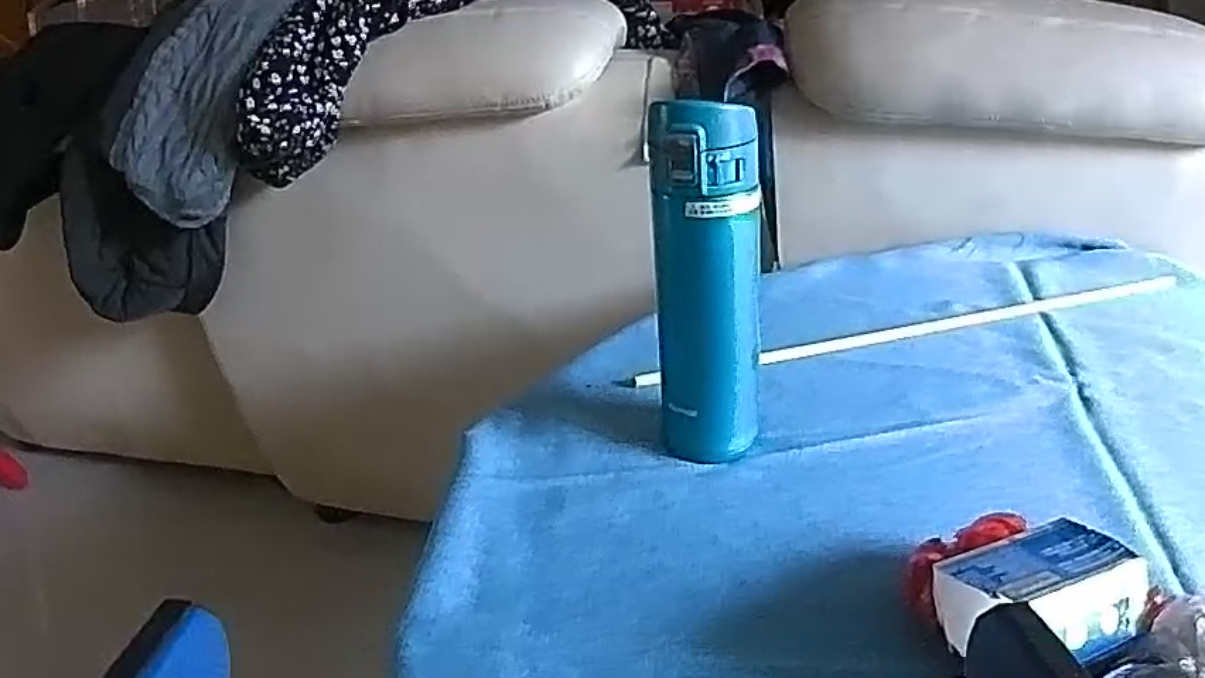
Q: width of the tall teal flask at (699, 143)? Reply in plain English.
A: The tall teal flask at (699, 143) measures 60mm across.
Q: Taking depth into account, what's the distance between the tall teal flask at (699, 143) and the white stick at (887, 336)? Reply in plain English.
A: Straight-line distance, the tall teal flask at (699, 143) to the white stick at (887, 336): 306mm.
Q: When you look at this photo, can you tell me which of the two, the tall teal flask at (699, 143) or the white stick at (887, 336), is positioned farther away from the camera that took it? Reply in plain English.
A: Of the tall teal flask at (699, 143) and the white stick at (887, 336), the camera is farther from the white stick.
